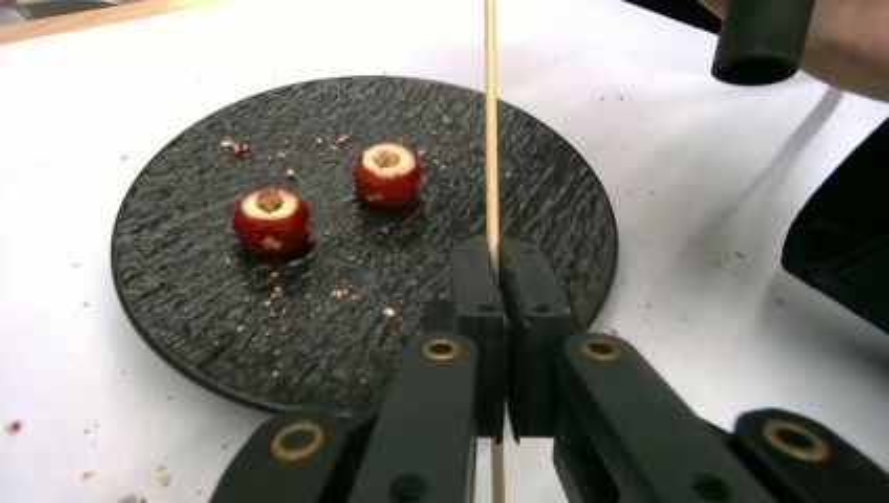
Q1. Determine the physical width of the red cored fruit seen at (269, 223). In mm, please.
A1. about 29 mm

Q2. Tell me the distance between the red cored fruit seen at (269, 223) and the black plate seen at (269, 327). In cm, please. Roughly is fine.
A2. about 4 cm

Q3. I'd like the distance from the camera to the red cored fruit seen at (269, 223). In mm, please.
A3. about 176 mm

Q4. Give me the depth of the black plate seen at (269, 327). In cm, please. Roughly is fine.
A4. about 16 cm

